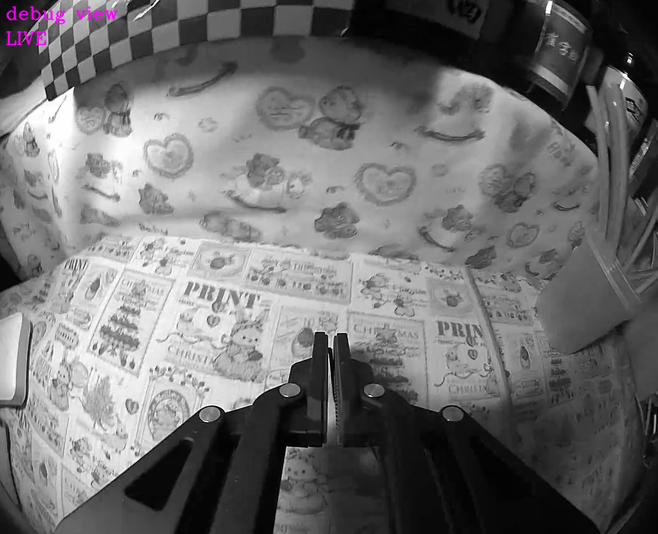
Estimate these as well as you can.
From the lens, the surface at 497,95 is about 9 cm away.
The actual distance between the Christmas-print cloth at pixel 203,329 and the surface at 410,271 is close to 15 cm.
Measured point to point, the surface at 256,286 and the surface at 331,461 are 12 cm apart.
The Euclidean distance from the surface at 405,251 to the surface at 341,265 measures 5 cm.
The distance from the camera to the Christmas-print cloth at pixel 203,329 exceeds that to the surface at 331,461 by 4 cm.
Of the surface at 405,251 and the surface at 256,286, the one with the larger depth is the surface at 405,251.
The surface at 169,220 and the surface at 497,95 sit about 23 cm from each other.
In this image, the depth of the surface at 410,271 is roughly 19 cm.
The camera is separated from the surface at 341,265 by 19 cm.
